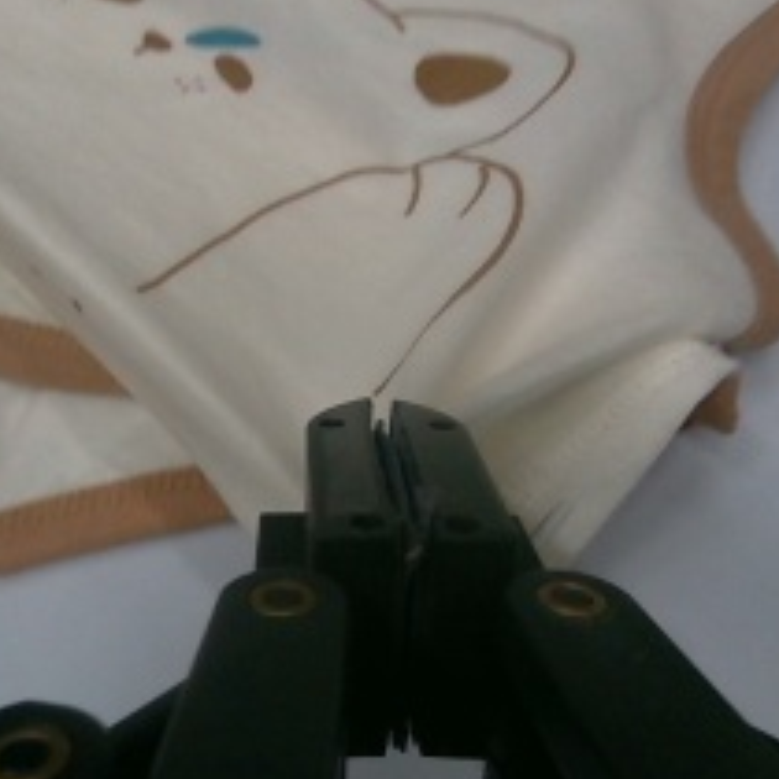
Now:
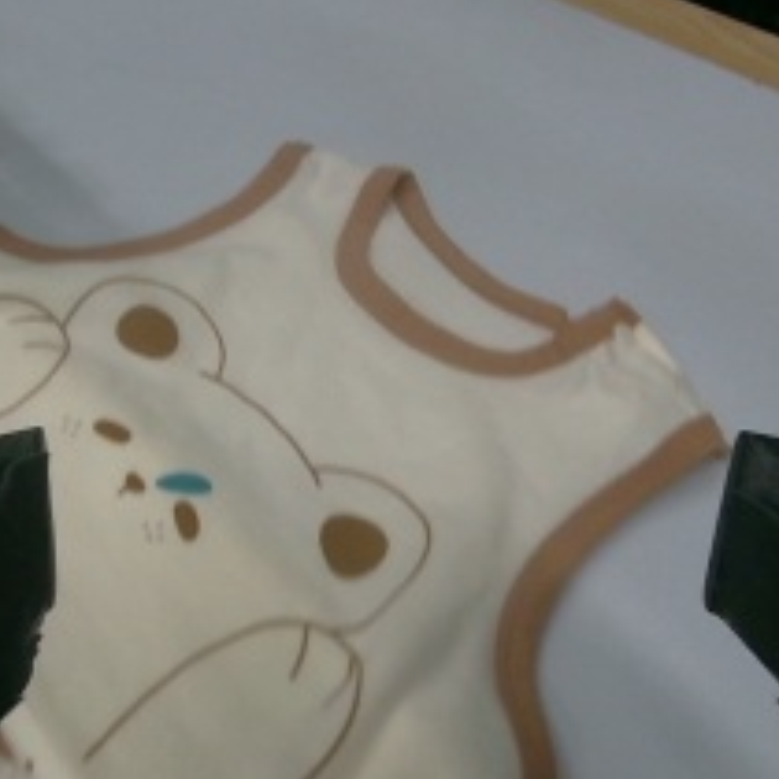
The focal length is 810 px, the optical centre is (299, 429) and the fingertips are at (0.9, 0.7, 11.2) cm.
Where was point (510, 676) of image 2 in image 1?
[712, 190]
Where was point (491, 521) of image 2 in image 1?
[649, 32]
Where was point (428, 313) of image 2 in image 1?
out of view
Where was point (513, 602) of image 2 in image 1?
[700, 108]
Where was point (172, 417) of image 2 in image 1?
out of view
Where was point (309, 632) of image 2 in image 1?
[421, 171]
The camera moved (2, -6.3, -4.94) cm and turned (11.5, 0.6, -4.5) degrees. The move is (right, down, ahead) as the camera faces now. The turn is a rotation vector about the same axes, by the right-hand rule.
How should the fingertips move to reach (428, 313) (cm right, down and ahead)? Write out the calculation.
Same point in image 1: out of view, so can't triangulate
Depth by eye ≈ 30.0 cm
Right of the camera = (x - centre x) * depth / focal length = (428 - 299) * 30.0 / 810 = 4.8 cm
Down from the camera = (y - centre y) * depth / focal length = (313 - 429) * 30.0 / 810 = -4.3 cm
Offset = (right, down, depth) - fingertips = (4.8, -4.3, 30.0) - (0.9, 0.7, 11.2) = (3.9, -5.0, 18.8) cm
Between the fingers? no
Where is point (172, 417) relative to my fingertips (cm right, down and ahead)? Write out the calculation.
Same point in image 1: out of view, so can't triangulate
Depth by eye ≈ 27.2 cm
Right of the camera = (x - centre x) * depth / focal length = (172 - 299) * 27.2 / 810 = -4.3 cm
Down from the camera = (y - centre y) * depth / focal length = (417 - 429) * 27.2 / 810 = -0.4 cm
Offset = (right, down, depth) - fingertips = (-4.3, -0.4, 27.2) - (0.9, 0.7, 11.2) = (-5.2, -1.1, 16.0) cm
Between the fingers? no
